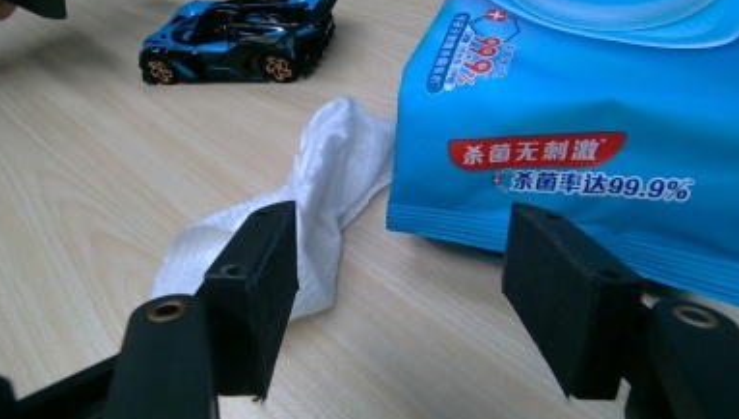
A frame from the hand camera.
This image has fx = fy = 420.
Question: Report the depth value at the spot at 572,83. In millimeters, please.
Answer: 124 mm

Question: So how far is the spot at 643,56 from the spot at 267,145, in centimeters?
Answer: 17.2 cm

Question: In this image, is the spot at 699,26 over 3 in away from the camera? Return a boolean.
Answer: True

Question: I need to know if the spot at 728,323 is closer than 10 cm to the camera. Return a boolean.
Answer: True

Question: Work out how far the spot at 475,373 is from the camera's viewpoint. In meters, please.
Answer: 0.140 m

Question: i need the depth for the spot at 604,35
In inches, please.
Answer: 5.3 in

